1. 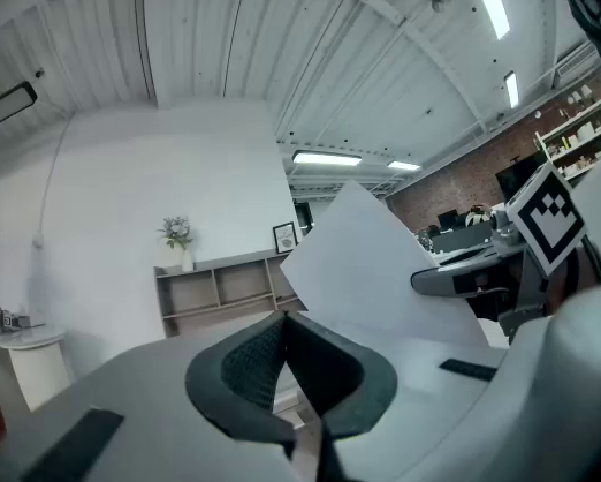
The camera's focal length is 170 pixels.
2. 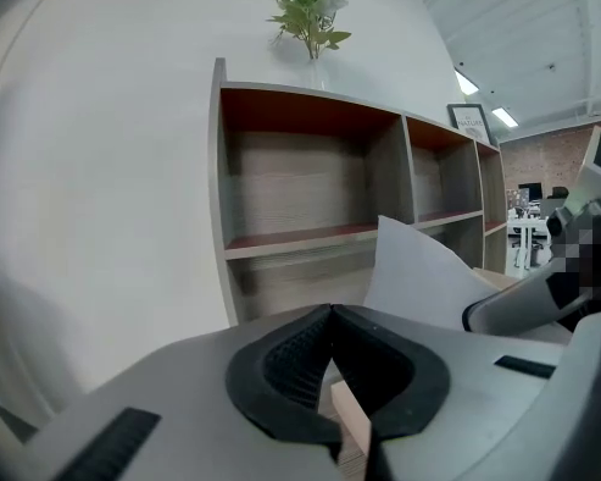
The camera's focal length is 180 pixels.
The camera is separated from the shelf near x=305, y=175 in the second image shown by 36.8 cm.
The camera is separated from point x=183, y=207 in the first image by 101.4 cm.
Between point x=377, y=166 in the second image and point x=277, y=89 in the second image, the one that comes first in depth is point x=277, y=89 in the second image.
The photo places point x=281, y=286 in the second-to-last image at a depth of 119.2 cm.
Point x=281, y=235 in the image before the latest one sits 122.8 cm from the camera.
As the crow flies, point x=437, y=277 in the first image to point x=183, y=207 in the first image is 129.1 cm.
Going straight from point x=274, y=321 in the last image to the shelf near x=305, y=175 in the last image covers 32.7 cm.
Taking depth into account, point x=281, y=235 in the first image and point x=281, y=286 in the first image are 35.6 cm apart.
